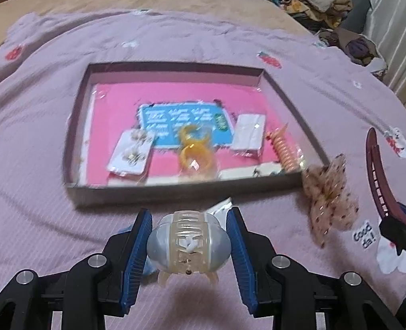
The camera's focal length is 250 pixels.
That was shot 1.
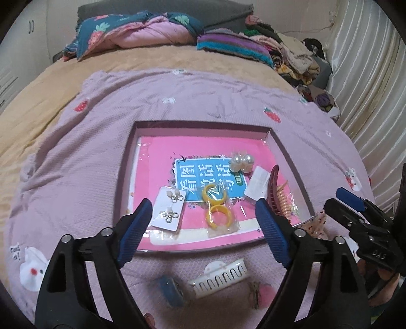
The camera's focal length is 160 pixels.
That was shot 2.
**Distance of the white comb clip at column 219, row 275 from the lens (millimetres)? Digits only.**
144

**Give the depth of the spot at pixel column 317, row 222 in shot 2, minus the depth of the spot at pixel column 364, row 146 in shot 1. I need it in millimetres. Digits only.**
-198

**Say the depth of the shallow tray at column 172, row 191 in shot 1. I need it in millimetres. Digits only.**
227

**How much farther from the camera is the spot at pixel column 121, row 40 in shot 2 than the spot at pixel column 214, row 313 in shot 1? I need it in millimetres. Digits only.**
533

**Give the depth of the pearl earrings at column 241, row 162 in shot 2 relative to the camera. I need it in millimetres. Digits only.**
259

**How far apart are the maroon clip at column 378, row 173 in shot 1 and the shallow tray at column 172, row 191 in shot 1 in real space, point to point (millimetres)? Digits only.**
182

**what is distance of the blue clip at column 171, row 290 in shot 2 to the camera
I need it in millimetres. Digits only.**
127

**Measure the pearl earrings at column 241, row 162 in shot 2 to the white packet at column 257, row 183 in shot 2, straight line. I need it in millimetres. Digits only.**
46

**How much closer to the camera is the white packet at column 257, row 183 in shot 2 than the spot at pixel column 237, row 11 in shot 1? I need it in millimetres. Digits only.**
522

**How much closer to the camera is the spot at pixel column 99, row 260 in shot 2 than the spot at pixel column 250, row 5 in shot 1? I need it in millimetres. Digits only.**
833

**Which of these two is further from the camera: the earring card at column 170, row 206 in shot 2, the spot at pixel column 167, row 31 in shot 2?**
spot at pixel column 167, row 31 in shot 2

